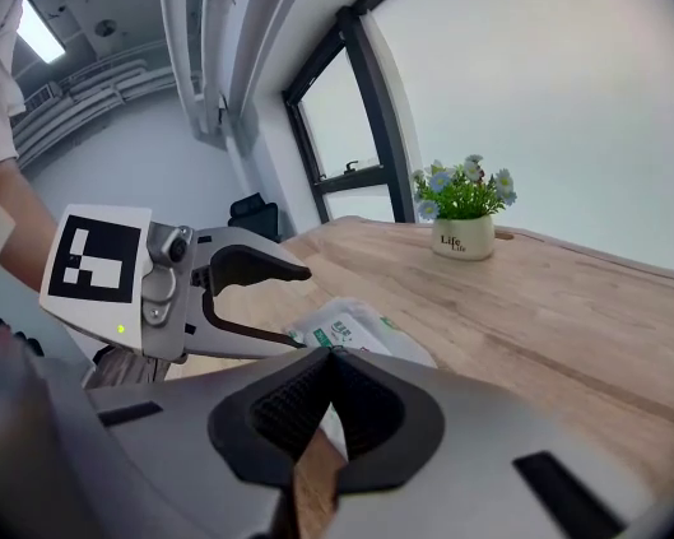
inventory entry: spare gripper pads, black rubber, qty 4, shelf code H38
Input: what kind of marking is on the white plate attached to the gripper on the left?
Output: it has a black square with a blocky white pattern inside, like a fiducial tag.
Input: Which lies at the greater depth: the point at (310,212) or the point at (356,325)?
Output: Farther: the point at (310,212)
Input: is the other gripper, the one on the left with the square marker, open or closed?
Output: it's open
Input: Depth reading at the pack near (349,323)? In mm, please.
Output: Somewhere near 228 millimeters.
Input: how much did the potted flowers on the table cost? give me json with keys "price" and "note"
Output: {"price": null, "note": "can't tell the price from a photo"}
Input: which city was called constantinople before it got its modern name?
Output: that was istanbul, in turkey.
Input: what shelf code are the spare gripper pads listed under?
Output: they're listed under shelf code H38.
